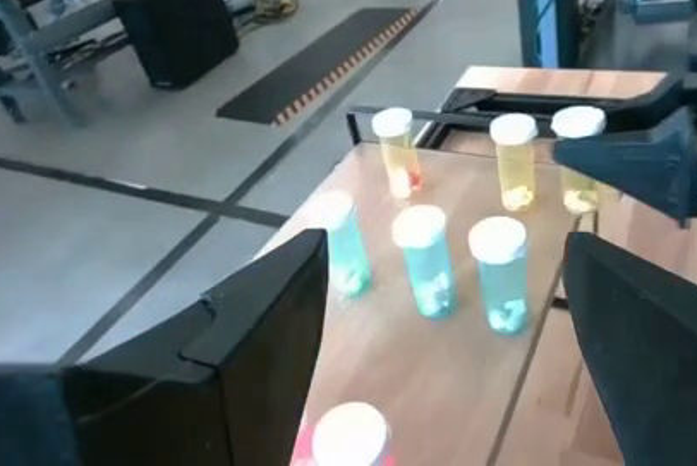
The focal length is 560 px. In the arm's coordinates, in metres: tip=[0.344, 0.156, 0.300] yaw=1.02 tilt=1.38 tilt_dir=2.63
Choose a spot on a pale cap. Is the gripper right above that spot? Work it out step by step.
Pale cap: pixel (352, 430)
Where the gripper would land: below the image
Error right in the image: about -0.051 m
Error up in the image: about 0.035 m
Image right, in the arm's axes = (cos(yaw), sin(yaw)) = (cos(1.02), sin(1.02)) = (0.523, 0.852)
Image up, in the arm's axes = (-sin(yaw), cos(yaw)) = (-0.852, 0.523)
Move = error right * image right + error up * image up = -0.051 * (0.523, 0.852) + 0.035 * (-0.852, 0.523) = (-0.056, -0.025) m
Goal = tip + move = (0.344, 0.156) + (-0.056, -0.025) = (0.288, 0.131) m
Length of the move = sqrt((-0.056)^2 + (-0.025)^2) = 0.061 m
Lined up (within 0.02 m)? 0.061 >= 0.02, so no
